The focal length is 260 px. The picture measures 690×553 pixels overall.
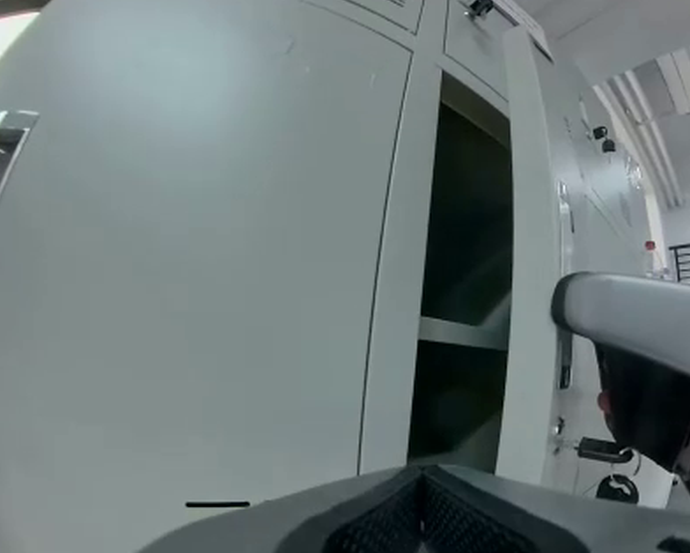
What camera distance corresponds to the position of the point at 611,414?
0.080 meters

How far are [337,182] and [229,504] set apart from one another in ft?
0.547

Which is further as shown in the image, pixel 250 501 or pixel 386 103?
pixel 386 103

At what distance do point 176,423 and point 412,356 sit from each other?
4.72 inches

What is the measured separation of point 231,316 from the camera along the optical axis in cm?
11.6

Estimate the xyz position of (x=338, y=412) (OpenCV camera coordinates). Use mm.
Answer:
(-5, 66, 120)

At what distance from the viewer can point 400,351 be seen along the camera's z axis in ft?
0.454

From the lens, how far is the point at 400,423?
12.9 cm

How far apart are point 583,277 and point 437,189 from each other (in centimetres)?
13.8

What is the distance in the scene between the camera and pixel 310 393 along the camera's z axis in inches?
4.67

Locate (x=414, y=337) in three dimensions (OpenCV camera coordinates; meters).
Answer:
(0.038, 0.034, 0.142)

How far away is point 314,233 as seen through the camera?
137 mm

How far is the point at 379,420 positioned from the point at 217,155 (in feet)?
0.508

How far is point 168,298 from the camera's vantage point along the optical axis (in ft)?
0.360

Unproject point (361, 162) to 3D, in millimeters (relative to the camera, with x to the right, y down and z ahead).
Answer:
(8, -66, 155)

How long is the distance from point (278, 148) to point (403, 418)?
0.519 feet

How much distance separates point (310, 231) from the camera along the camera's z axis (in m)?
0.136

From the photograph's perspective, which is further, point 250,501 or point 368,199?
point 368,199

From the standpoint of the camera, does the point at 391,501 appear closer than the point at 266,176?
Yes

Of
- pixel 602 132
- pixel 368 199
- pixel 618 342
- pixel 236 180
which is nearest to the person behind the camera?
pixel 618 342

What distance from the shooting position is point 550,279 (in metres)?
0.089

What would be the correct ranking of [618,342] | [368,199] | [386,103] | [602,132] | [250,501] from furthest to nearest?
[602,132], [386,103], [368,199], [250,501], [618,342]

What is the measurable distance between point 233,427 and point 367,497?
0.068 m
